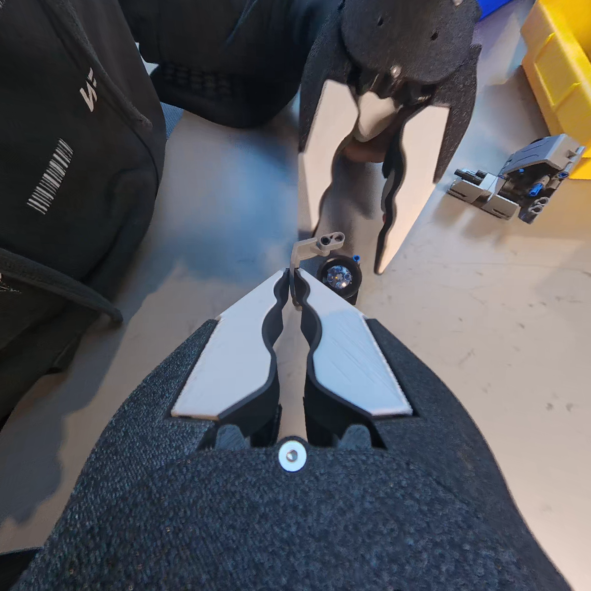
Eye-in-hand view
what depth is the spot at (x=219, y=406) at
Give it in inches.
2.6

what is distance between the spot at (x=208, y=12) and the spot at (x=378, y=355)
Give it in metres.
0.332

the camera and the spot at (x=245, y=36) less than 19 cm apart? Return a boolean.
False

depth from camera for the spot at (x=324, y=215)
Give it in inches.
9.0

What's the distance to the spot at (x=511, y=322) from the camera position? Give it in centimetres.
18.5

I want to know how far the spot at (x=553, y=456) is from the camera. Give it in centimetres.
15.3

